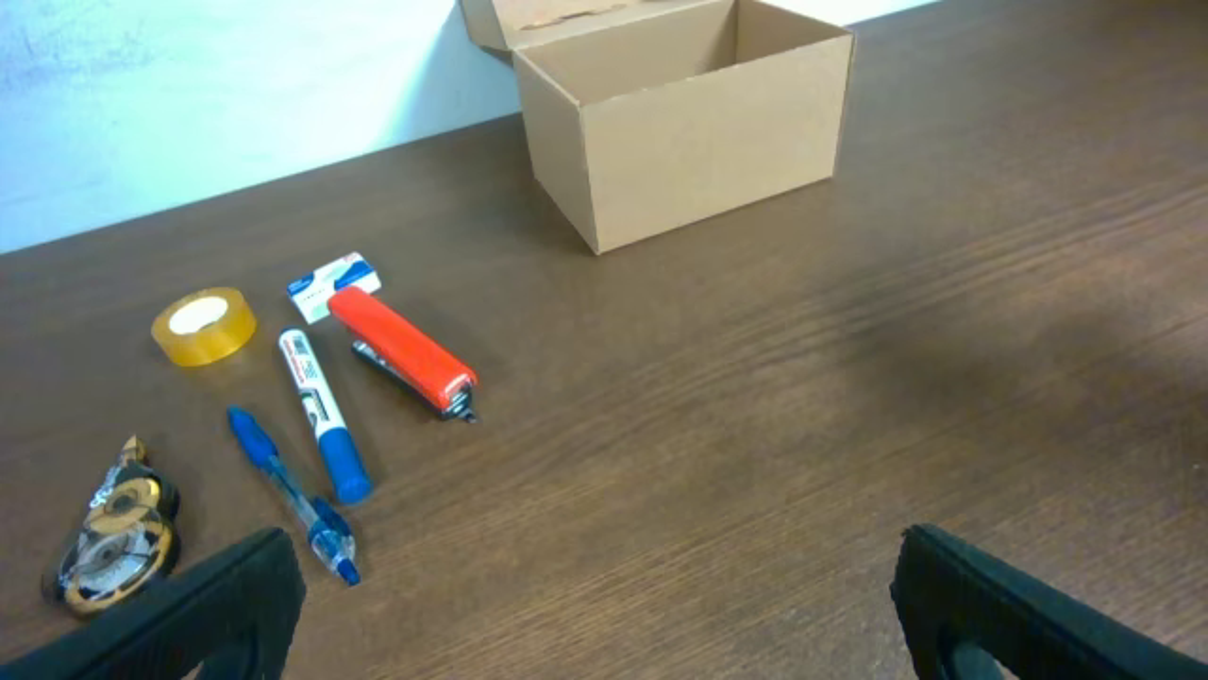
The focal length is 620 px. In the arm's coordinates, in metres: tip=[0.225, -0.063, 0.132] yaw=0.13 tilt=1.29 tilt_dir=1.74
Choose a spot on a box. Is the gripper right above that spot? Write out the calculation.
Box: pixel (686, 91)
Where the gripper would land: below the picture
Error right in the picture ≈ 0.041 m
Error up in the picture ≈ 0.321 m
Picture right, in the arm's axes = (cos(yaw), sin(yaw)) = (cos(0.13), sin(0.13)) = (0.992, 0.130)
Picture up, in the arm's axes = (-sin(yaw), cos(yaw)) = (-0.130, 0.992)
Move = error right × picture right + error up × picture up = 0.041 × (0.992, 0.130) + 0.321 × (-0.130, 0.992) = (-0.001, 0.324) m
New position = tip + move = (0.225, -0.063) + (-0.001, 0.324) = (0.224, 0.261) m
Length of the move = √((-0.001)² + 0.324²) = 0.324 m
Lined up (within 0.02 m)? 0.324 ≥ 0.02, so no
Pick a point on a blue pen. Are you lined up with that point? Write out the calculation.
Blue pen: pixel (329, 535)
Where the gripper would land: below the picture
Error right in the picture ≈ -0.134 m
Error up in the picture ≈ 0.089 m
Picture right, in the arm's axes = (cos(yaw), sin(yaw)) = (cos(0.13), sin(0.13)) = (0.992, 0.130)
Picture up, in the arm's axes = (-sin(yaw), cos(yaw)) = (-0.130, 0.992)
Move = error right × picture right + error up × picture up = -0.134 × (0.992, 0.130) + 0.089 × (-0.130, 0.992) = (-0.144, 0.071) m
New position = tip + move = (0.225, -0.063) + (-0.144, 0.071) = (0.081, 0.008) m
Length of the move = √((-0.144)² + 0.071²) = 0.161 m
Lined up (within 0.02 m)? 0.161 ≥ 0.02, so no
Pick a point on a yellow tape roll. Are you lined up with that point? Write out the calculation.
Yellow tape roll: pixel (202, 327)
Where the gripper would land: below the picture
Error right in the picture ≈ -0.259 m
Error up in the picture ≈ 0.227 m
Picture right, in the arm's axes = (cos(yaw), sin(yaw)) = (cos(0.13), sin(0.13)) = (0.992, 0.130)
Picture up, in the arm's axes = (-sin(yaw), cos(yaw)) = (-0.130, 0.992)
Move = error right × picture right + error up × picture up = -0.259 × (0.992, 0.130) + 0.227 × (-0.130, 0.992) = (-0.286, 0.192) m
New position = tip + move = (0.225, -0.063) + (-0.286, 0.192) = (-0.061, 0.129) m
Length of the move = √((-0.286)² + 0.192²) = 0.344 m
Lined up (within 0.02 m)? 0.344 ≥ 0.02, so no
